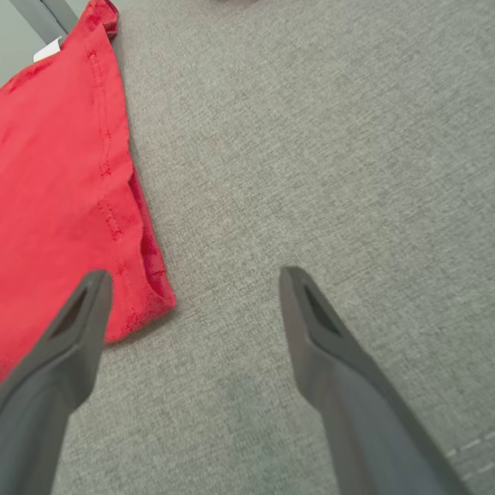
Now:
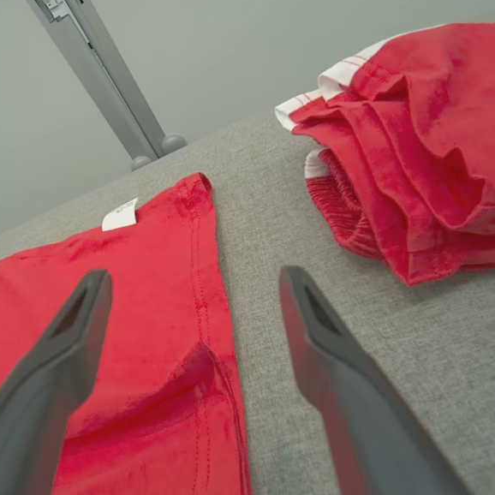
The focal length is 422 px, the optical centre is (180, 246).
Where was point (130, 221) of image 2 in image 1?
[56, 50]
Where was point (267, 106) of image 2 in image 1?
hidden
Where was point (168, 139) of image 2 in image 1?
hidden
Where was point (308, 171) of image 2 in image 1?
out of view
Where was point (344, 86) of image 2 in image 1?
out of view
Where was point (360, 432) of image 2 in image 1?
on the gripper
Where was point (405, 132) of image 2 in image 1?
out of view
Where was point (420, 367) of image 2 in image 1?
[258, 28]
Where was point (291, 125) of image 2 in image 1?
out of view
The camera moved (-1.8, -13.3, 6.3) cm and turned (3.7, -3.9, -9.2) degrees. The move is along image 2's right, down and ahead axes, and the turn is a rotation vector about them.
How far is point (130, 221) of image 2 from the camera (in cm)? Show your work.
Match in image 1: (56, 50)
Lens distortion: small
With the camera's turn undone = (56, 50) rotated by (-3.7, 3.9, 9.2) degrees = (119, 71)
Parallax in y = 71 − 221 = -150 px
Pixels from centre = 71 − 246 = -175 px
Depth = (focal length × move down − pixels from centre × move ahead) ÷ parallax = (422 × (-13.3) − (-175) × 6.3) ÷ (-150) = (-5612.6 − (-1102.5)) ÷ (-150) = -4510.1 ÷ (-150) = 30.1 cm
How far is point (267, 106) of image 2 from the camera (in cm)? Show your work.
Match in image 1: hidden, so can't triangulate
Depth ≈ 65.9 cm
